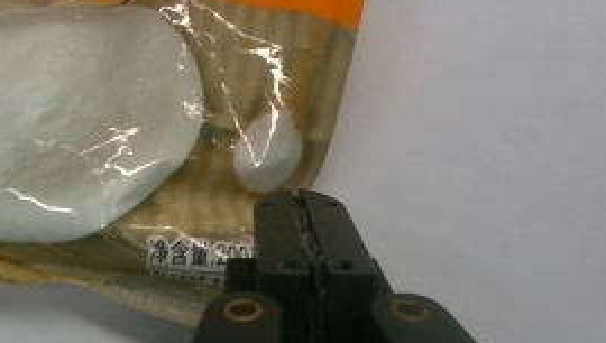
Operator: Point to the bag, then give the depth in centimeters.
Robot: (70,126), 13.8 centimetres
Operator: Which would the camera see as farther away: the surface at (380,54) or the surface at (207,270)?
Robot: the surface at (380,54)
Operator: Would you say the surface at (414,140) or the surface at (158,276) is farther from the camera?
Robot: the surface at (414,140)
